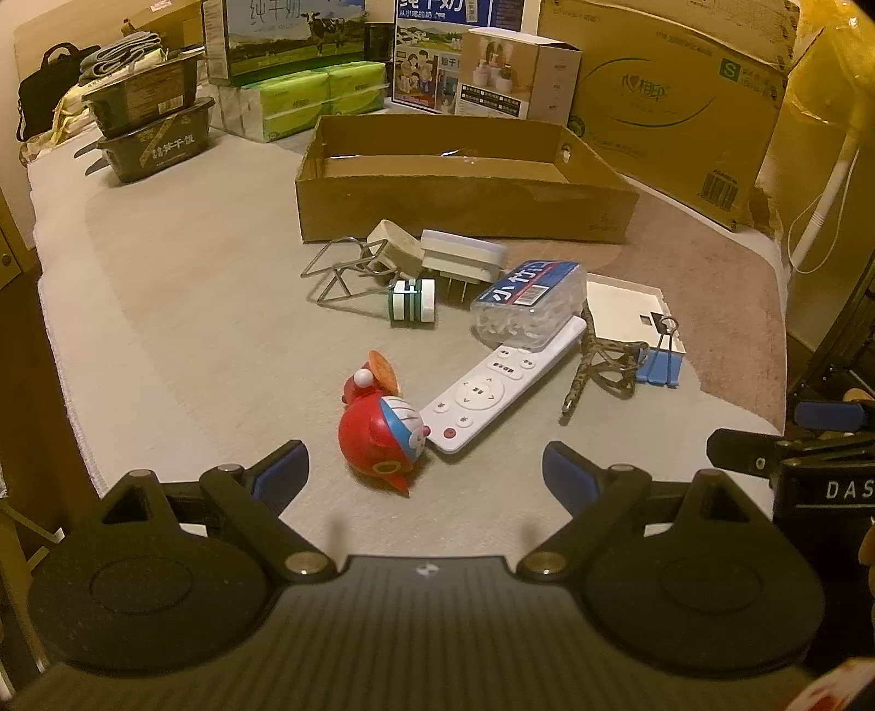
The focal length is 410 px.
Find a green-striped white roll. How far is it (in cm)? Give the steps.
Position in the image: (411, 297)
Endpoints: (388, 300), (435, 300)
Apparent size = 435 - 388 = 47 px
Actual size: about 3.2 cm
Depth = focal length * actual size / apparent size = 410 * 3.2 / 47 = 27.9 cm
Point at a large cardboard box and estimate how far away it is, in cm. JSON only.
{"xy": [518, 75], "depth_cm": 45.0}
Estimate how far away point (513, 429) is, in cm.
24.4
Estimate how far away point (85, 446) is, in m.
0.20
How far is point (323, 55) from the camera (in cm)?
56.2
